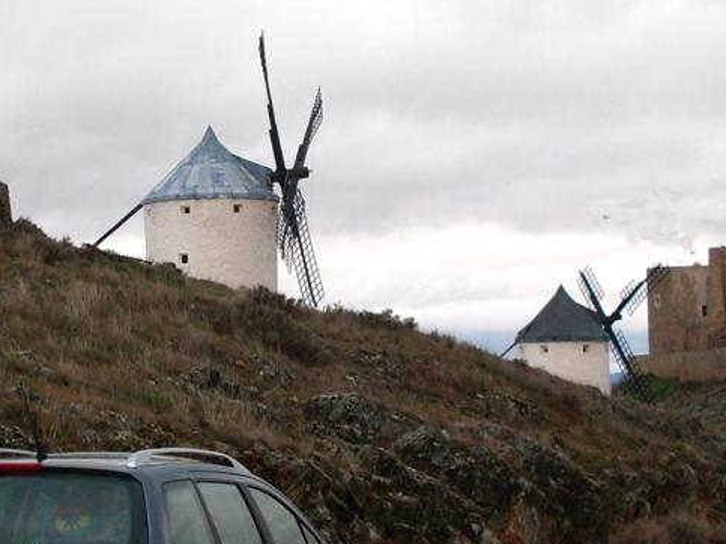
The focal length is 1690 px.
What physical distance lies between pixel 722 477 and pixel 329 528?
81.9ft

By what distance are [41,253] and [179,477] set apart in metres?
28.0

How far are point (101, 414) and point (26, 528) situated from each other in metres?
9.99

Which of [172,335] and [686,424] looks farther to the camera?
[686,424]

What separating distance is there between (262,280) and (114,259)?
649 inches

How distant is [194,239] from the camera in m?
56.9

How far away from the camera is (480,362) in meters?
44.6

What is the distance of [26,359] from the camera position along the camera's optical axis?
21.0 m

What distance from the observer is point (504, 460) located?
94.6 ft

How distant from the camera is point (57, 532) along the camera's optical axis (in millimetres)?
8483

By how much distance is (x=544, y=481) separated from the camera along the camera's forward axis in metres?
30.2

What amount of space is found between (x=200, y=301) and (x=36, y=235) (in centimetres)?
544

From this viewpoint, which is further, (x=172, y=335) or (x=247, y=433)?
(x=172, y=335)

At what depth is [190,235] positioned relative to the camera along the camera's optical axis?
5699 cm

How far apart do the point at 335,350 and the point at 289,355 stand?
3249 mm

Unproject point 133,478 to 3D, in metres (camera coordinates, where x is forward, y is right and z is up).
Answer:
(8.60, -1.18, -1.06)

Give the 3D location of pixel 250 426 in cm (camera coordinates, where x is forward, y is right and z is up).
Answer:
(2213, -148, -202)

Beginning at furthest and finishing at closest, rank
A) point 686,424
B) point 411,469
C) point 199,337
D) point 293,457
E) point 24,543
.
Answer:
point 686,424 → point 199,337 → point 411,469 → point 293,457 → point 24,543

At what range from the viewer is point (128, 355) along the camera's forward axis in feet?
83.0

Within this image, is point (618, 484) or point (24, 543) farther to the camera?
point (618, 484)

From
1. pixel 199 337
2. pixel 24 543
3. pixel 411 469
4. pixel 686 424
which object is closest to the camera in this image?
pixel 24 543

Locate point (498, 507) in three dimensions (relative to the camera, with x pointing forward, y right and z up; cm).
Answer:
(2760, 219, -382)

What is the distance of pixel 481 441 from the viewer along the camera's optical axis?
2961 cm
